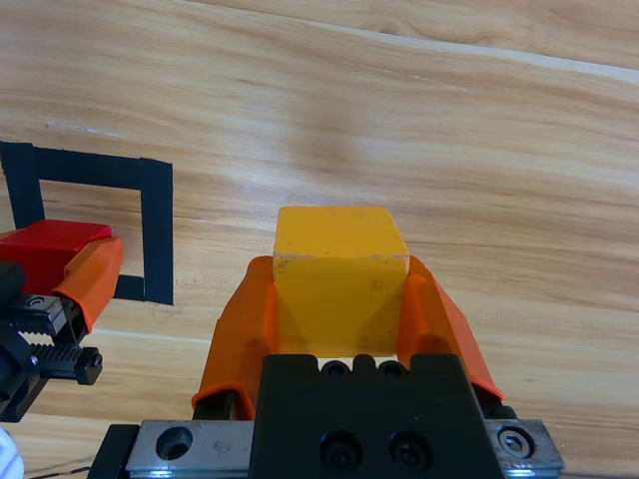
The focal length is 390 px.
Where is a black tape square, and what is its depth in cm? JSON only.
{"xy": [27, 164], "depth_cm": 23.6}
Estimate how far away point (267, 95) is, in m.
0.224
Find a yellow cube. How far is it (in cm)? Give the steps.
Location: (340, 256)
Edge pixels: (275, 281), (403, 281)
Span in the image = 403 − 275 = 128 px
Physical span ≈ 4.0 cm
Distance = focal length × physical span / span in the image = 390 × 4.0 / 128 = 12.2 cm
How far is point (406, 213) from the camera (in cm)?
25.5
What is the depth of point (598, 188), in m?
0.251
